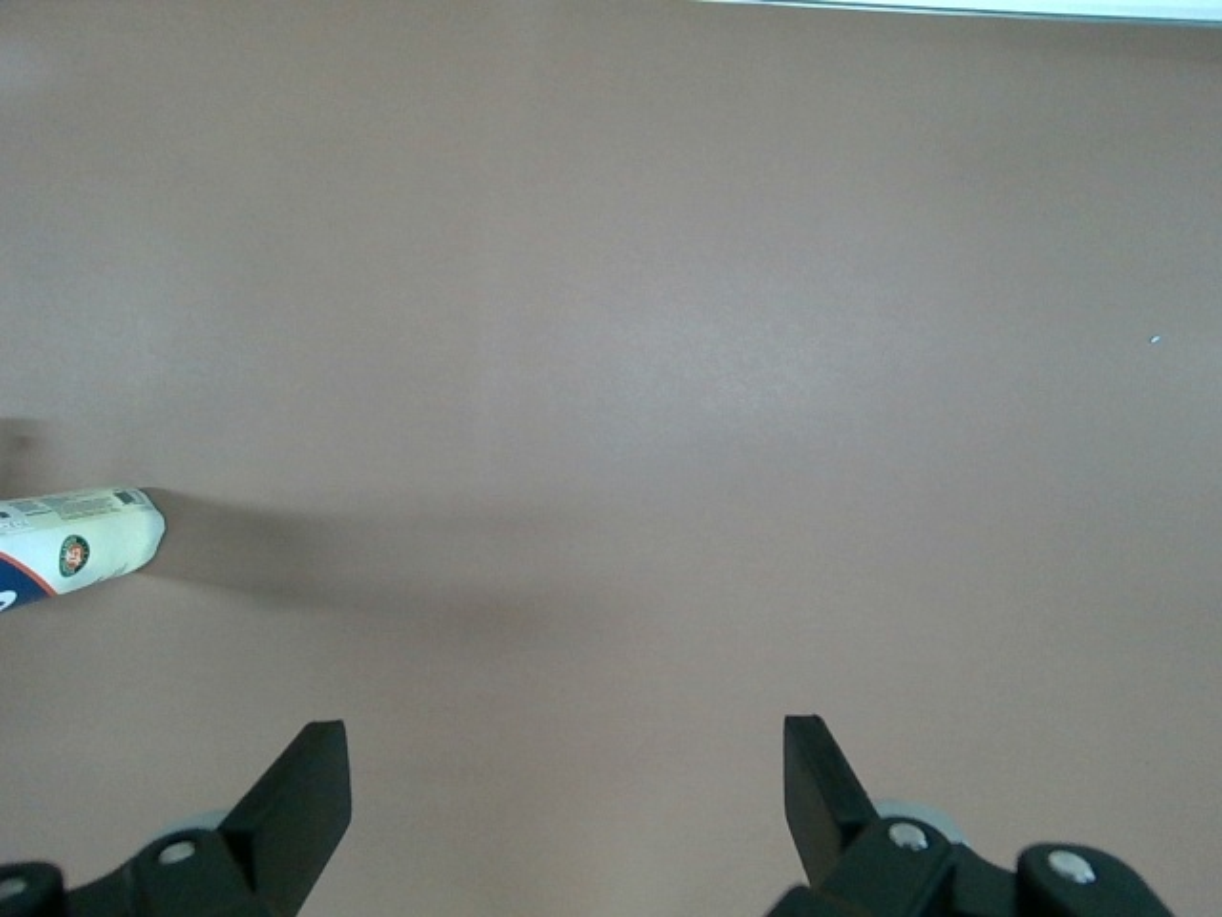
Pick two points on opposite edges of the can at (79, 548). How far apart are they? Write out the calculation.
True span: about 6.9 cm
Endpoints: (72, 491), (85, 586)
Apparent span = sqrt((85 - 72)^2 + (586 - 491)^2) = 96 px
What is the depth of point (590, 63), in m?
0.601
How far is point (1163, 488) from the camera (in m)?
0.633
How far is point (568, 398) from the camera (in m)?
0.620
